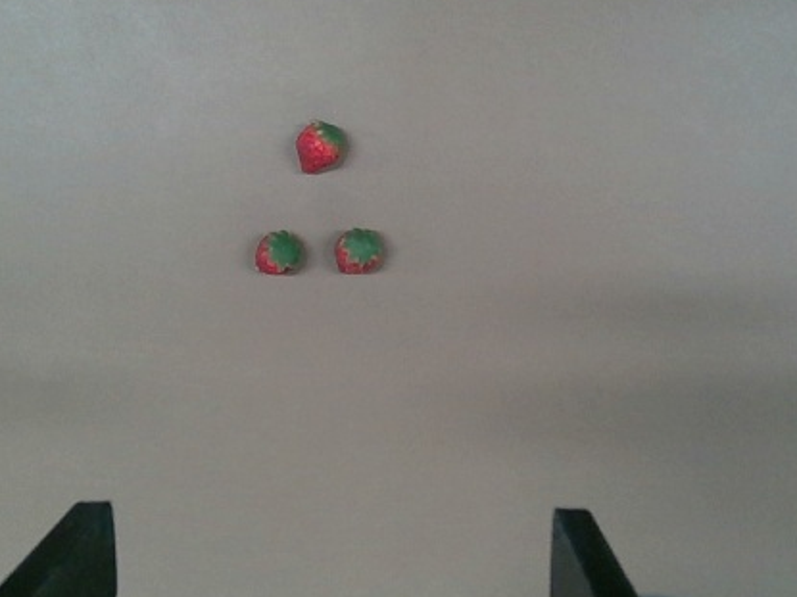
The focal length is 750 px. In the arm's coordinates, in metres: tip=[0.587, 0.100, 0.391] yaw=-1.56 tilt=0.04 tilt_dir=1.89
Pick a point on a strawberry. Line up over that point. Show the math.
Strawberry: at (321, 143)
Spot straight below the gripper: (389, 262)
Gap right in the image: about -0.045 m
Gap up in the image: about 0.088 m
Image right, in the arm's axes = (cos(yaw), sin(yaw)) = (cos(-1.56), sin(-1.56)) = (0.011, -1.000)
Image up, in the arm's axes = (-sin(yaw), cos(yaw)) = (1.000, 0.011)
Move = gap right * image right + gap up * image up = -0.045 * (0.011, -1.000) + 0.088 * (1.000, 0.011) = (0.088, 0.046) m
New position = tip + move = (0.587, 0.100) + (0.088, 0.046) = (0.675, 0.146) m
Distance to move = sqrt(0.088^2 + 0.046^2) = 0.099 m
Lined up to begin with (within 0.02 m)? 0.099 >= 0.02, so no
